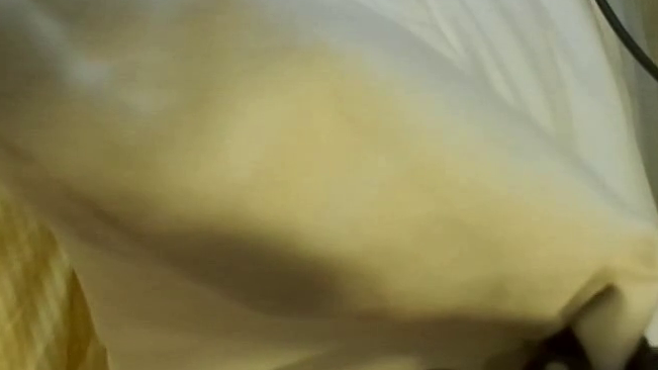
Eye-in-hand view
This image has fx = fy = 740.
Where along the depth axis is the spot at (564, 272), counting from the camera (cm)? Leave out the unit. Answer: 13.7
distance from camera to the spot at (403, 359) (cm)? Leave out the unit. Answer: 15.7
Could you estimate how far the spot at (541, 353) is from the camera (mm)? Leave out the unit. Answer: 126
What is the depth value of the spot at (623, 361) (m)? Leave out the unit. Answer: 0.125
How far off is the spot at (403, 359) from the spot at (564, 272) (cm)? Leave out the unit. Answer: 4.1
